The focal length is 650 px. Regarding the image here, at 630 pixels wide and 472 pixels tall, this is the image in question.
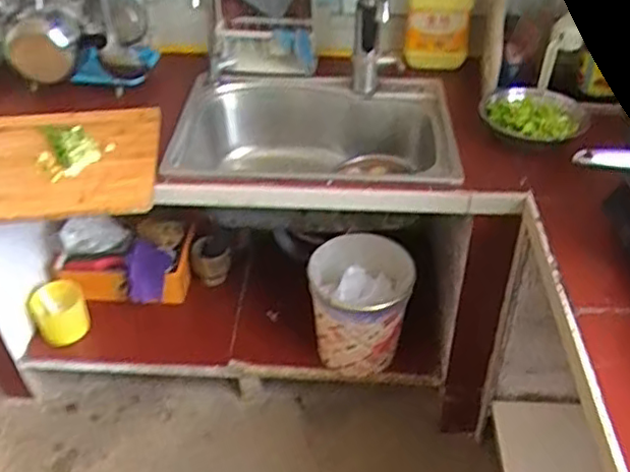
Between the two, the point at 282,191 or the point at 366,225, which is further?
the point at 366,225

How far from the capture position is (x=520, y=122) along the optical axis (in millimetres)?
1330

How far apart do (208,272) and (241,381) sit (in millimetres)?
311

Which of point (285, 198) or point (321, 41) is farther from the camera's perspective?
point (321, 41)

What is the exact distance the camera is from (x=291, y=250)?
159.0 centimetres

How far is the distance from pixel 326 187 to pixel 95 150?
451 mm

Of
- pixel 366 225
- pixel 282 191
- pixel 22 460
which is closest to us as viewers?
pixel 282 191

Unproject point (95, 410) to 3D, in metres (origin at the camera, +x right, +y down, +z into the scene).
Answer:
(-0.569, 0.451, 1.678)

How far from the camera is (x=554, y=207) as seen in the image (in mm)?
1321

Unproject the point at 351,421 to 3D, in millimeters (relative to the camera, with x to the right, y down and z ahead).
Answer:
(95, 482, 1684)

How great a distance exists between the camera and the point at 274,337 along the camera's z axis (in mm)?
1796

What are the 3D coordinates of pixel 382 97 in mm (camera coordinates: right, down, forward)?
(160, -330, 1542)

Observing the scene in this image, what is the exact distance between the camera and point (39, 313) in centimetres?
158.9

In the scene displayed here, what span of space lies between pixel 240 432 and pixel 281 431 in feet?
0.338

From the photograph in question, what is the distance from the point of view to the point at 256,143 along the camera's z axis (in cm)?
155.2

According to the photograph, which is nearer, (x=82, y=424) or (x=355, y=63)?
(x=355, y=63)

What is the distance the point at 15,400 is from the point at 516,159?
4.529ft

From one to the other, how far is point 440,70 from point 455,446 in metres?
0.946

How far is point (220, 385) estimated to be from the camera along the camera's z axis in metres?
1.664

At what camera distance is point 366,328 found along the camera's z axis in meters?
1.443

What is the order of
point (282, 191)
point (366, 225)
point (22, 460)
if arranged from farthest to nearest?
point (22, 460), point (366, 225), point (282, 191)

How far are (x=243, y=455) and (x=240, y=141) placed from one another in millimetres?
778

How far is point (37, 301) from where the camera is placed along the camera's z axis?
5.142 ft
